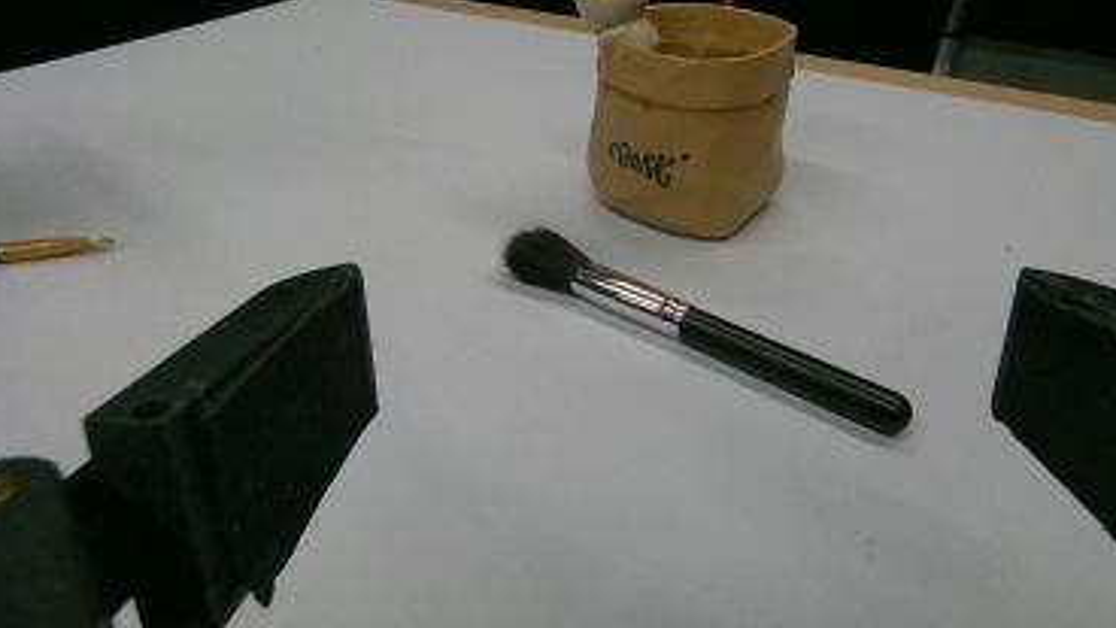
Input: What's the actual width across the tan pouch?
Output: 0.074 meters
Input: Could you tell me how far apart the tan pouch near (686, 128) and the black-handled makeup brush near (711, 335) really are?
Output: 0.081 meters
